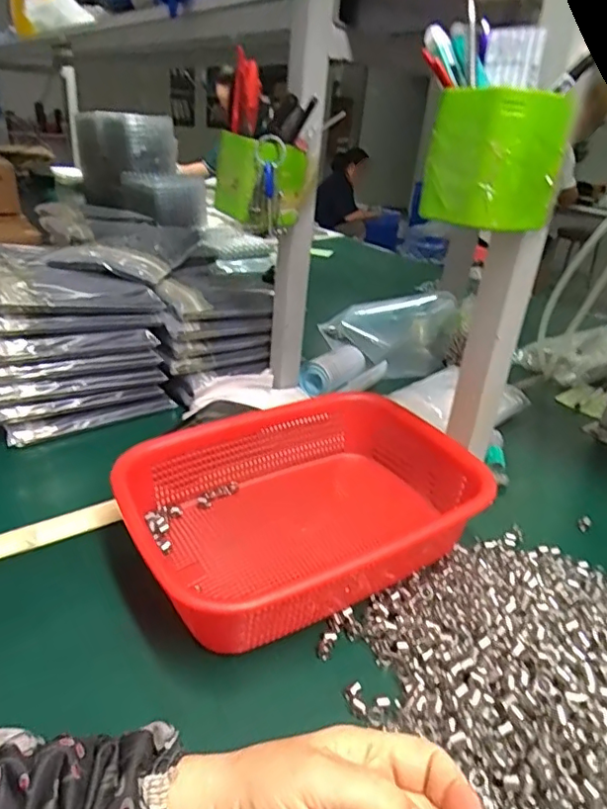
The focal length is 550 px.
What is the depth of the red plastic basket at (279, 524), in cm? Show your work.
Opposite edges: (169, 602), (478, 458)
Physical size ≈ 29.3 cm
Apparent size = √((478 - 169)² + (602 - 458)²) = 341 px
Distance from the camera = focal length × physical size / apparent size = 550 × 29.3 / 341 = 47.3 cm
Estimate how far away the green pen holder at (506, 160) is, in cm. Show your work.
Opposite edges: (426, 159), (564, 159)
Physical size ≈ 9.4 cm
Apparent size = 564 - 426 = 138 px
Distance from the camera = focal length × physical size / apparent size = 550 × 9.4 / 138 = 37.5 cm
